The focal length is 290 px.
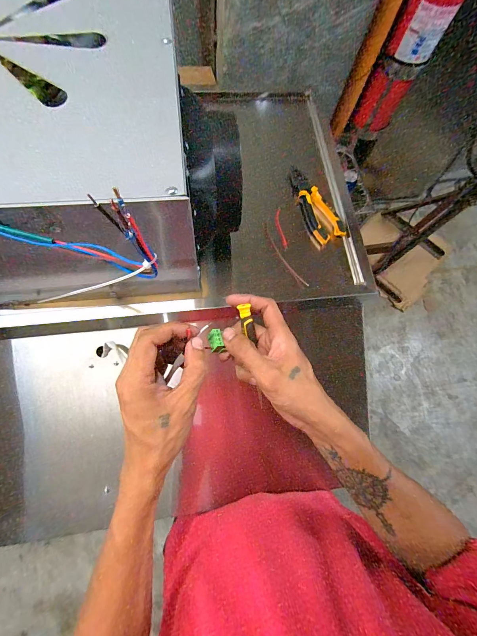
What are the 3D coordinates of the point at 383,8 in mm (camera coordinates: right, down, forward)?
(463, -990, 931)

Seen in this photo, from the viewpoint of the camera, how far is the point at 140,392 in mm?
247

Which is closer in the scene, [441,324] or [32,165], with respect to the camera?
[32,165]

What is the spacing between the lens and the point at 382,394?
154.6 centimetres

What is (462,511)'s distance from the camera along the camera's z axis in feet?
4.75

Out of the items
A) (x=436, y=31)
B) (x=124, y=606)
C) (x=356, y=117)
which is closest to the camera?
(x=124, y=606)

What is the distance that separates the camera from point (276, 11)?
2.704ft

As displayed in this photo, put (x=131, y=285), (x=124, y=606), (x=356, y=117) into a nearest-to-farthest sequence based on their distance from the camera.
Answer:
(x=124, y=606) < (x=131, y=285) < (x=356, y=117)

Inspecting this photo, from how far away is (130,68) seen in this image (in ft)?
0.98

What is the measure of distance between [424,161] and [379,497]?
6.167 feet

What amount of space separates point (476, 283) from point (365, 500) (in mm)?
2071

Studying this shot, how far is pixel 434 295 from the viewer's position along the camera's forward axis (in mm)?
1746

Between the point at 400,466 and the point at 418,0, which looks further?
the point at 400,466

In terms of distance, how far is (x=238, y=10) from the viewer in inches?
31.88

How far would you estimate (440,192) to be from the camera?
66.39 inches

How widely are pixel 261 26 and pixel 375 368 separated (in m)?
1.53

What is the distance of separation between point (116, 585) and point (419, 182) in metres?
2.10

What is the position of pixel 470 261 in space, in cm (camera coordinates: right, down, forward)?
(147.7, -35.6, 183.8)

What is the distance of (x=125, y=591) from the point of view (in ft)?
0.83

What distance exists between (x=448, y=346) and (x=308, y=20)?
1.67 metres

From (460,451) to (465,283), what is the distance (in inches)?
38.69

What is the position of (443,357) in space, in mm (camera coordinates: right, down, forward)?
(1170, 230, 1639)

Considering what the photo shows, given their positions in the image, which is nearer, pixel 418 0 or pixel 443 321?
pixel 418 0
